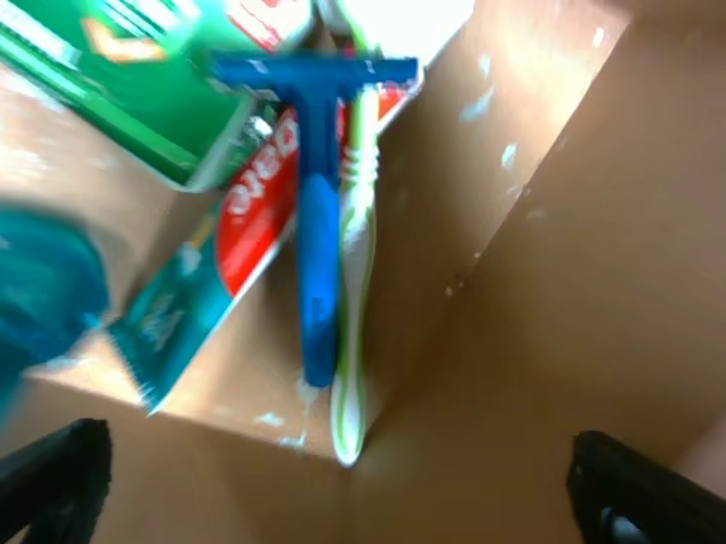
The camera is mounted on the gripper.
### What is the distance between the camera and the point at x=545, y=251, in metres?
Close to 0.136 metres.

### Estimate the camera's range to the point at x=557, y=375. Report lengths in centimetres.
Its depth is about 11.8 centimetres.

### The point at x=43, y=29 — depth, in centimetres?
9.2 centimetres.

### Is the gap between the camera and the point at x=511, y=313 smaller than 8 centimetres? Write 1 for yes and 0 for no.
0

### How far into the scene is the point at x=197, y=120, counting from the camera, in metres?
The camera is 0.104 metres from the point at x=197, y=120.

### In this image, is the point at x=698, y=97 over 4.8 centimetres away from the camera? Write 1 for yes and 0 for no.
1

